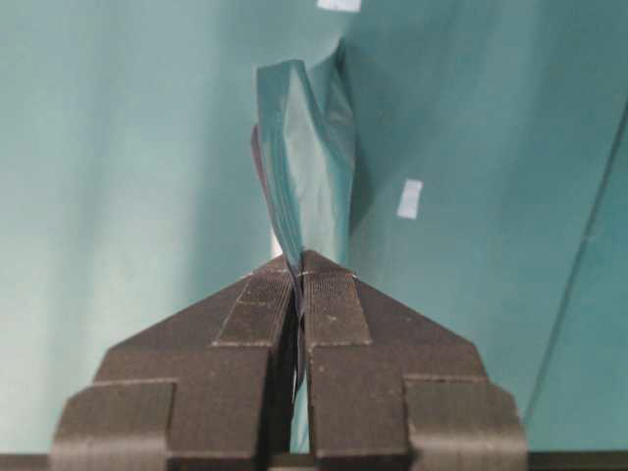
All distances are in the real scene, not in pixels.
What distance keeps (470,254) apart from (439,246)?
0.016 meters

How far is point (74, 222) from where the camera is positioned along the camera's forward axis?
1.010 feet

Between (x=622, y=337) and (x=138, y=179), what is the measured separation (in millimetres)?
249

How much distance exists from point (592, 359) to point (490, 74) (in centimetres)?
15.4

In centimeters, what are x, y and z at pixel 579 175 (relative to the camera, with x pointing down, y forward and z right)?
(-3.2, 29.1, 12.3)

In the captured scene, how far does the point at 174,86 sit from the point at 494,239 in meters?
0.164

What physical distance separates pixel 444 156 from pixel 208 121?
0.108 m

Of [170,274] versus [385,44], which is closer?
[385,44]

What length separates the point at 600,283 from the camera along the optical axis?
1.012 ft

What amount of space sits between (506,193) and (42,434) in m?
0.276

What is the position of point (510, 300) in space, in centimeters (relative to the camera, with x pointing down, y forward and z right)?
(2.7, 31.3, 9.9)

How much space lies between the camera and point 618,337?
31.8 centimetres

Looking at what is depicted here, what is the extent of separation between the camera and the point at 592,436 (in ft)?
1.109

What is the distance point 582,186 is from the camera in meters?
0.292

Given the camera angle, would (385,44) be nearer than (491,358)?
Yes

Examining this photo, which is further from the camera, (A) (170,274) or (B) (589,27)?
(A) (170,274)

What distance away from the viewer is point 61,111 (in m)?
0.290

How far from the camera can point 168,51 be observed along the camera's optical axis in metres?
0.279

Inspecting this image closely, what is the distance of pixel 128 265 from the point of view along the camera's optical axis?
1.031ft

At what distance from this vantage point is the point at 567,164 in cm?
28.9

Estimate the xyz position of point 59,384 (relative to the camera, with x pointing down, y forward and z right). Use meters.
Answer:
(0.074, 0.339, -0.133)
